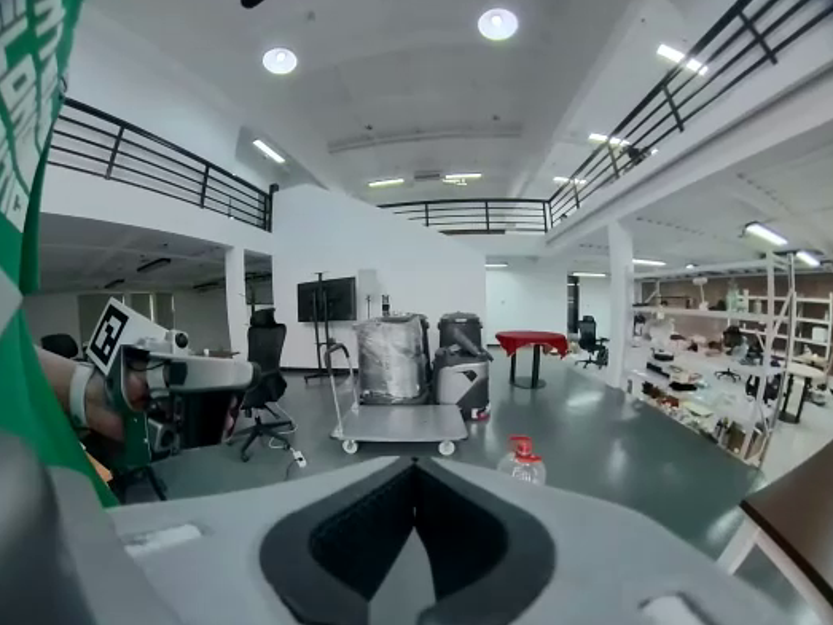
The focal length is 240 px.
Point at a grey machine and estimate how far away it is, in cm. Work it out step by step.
Pixel: (462, 359)
Endpoints: (435, 363), (488, 368)
Size in the image = sqrt((488 - 435)^2 + (368 - 363)^2) = 53 px
Physical size: about 52.1 cm
Depth = focal length * physical size / size in the image = 240 * 52.1 / 53 = 235.9 cm
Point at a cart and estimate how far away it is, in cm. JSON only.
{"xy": [440, 424], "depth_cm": 197.3}
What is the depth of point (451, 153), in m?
6.416
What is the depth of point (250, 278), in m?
6.067
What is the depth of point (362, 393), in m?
2.557
